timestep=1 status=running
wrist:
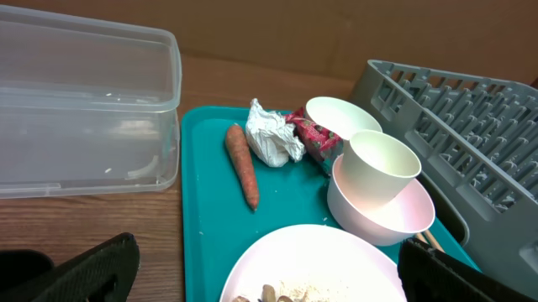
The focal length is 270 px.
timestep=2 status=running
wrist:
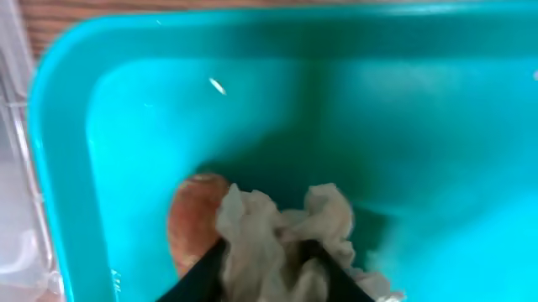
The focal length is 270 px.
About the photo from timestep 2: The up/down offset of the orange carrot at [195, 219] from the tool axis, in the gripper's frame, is 0.5 cm up.
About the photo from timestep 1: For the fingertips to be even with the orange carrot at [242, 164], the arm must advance 21.0 cm.
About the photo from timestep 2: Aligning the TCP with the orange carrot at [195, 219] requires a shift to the left.
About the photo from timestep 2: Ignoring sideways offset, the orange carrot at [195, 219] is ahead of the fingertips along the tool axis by 0.8 cm.
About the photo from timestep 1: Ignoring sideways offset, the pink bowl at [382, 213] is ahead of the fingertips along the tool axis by 18.2 cm.
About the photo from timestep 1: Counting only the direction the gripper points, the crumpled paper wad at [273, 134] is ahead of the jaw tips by 23.3 cm.
